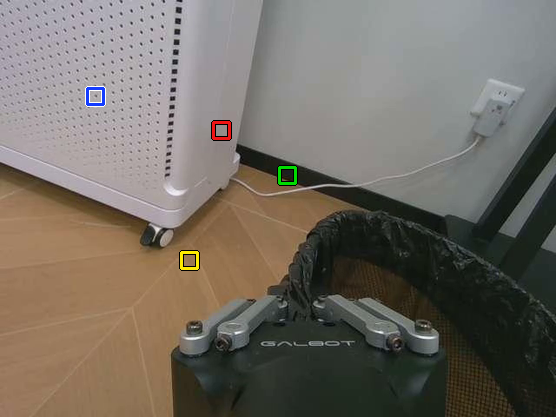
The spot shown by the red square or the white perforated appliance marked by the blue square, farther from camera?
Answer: the spot shown by the red square
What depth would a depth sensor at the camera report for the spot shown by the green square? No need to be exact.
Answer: 1069 millimeters
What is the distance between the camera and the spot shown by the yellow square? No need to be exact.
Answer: 696 millimeters
